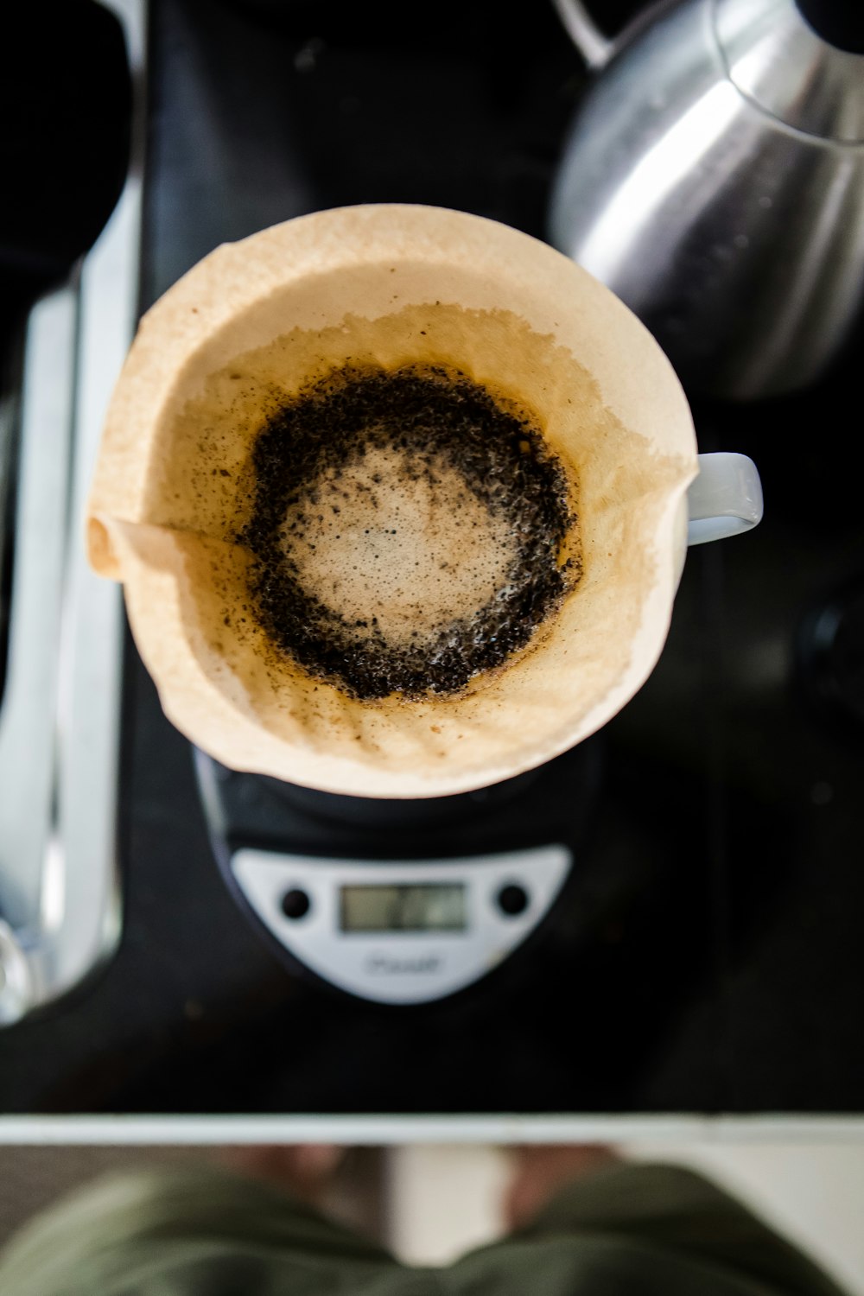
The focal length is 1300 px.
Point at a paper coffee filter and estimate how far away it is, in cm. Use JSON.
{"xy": [389, 326], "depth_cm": 37.2}
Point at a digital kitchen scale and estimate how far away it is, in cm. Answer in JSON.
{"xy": [398, 875], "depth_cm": 45.5}
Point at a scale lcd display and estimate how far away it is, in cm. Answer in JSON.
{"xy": [403, 907], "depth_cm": 45.7}
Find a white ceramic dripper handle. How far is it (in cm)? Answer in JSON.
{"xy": [723, 498], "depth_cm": 32.7}
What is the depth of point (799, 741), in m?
0.48
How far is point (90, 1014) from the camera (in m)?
0.47
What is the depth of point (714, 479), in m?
0.33
